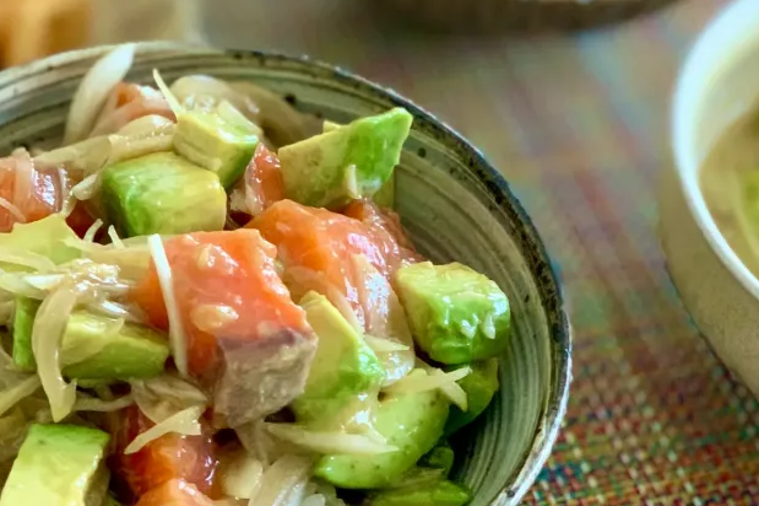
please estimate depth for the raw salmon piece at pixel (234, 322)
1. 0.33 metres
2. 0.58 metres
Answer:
1.
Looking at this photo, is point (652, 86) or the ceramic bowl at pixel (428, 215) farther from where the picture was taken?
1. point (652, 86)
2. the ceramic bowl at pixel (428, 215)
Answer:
1.
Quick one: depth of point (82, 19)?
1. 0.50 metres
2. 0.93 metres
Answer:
1.
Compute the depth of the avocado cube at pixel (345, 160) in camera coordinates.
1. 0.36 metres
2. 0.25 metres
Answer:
1.
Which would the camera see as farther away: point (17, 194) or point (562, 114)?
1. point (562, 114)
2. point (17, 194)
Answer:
1.
